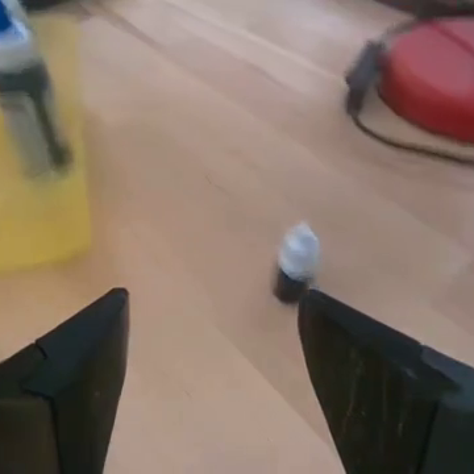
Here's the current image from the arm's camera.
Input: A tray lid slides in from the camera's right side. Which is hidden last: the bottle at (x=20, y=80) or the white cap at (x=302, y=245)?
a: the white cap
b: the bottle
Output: b
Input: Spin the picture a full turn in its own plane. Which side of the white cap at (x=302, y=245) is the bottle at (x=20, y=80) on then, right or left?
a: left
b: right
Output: a
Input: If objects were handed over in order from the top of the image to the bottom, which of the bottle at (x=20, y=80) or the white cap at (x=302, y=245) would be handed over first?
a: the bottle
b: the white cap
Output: a
